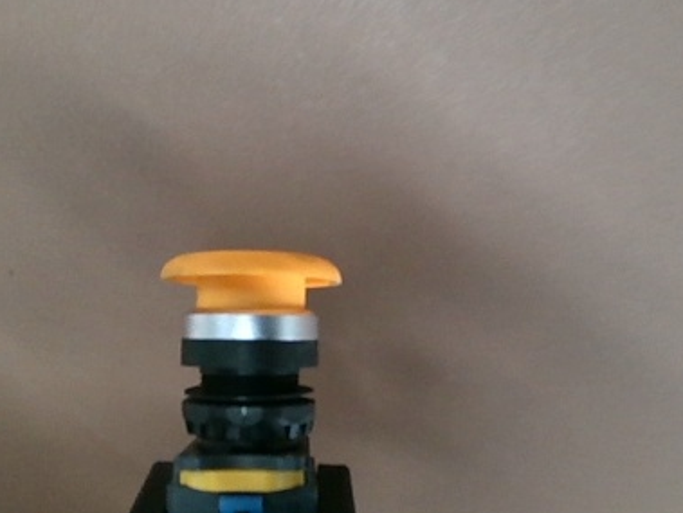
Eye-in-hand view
[request] Looking at this photo, what's the depth of the spot at (626, 337)? Answer in cm.
[reply] approx. 21.1cm
[request] How far apart, point to point, are the spot at (433, 146) and the spot at (626, 337)? Answer in cm.
[reply] approx. 8.1cm
[request] Please estimate how far the spot at (336, 207) lies from the spot at (507, 150). Answer in cm.
[reply] approx. 5.1cm
